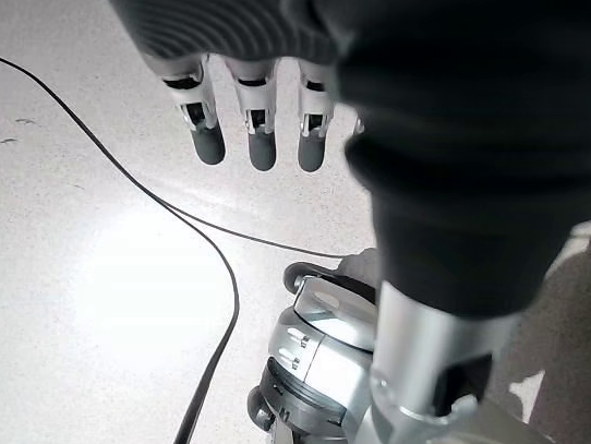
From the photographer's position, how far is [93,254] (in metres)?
0.61

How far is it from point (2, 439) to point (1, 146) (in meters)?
0.58

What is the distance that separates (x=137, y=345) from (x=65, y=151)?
39.2 centimetres

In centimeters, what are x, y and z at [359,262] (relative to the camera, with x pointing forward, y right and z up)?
(59.1, 11.3, -7.2)

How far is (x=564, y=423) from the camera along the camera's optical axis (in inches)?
21.88

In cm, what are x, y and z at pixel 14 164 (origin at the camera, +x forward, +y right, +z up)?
(64.5, -54.5, 11.1)

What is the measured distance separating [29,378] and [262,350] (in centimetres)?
46.6

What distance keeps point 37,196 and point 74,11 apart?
0.36 m

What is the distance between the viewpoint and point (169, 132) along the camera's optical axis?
0.63 meters

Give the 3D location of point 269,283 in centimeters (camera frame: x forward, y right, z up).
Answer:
(59.0, -4.6, -11.0)

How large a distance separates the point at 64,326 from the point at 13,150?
356 mm

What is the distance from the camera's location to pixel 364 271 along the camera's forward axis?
58.8 centimetres

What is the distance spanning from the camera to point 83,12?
26.12 inches

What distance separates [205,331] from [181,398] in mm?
132

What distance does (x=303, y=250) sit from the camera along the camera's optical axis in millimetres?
596

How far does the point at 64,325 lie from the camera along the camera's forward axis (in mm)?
608

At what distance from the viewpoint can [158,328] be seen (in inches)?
23.27

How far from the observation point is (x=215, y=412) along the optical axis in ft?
1.85
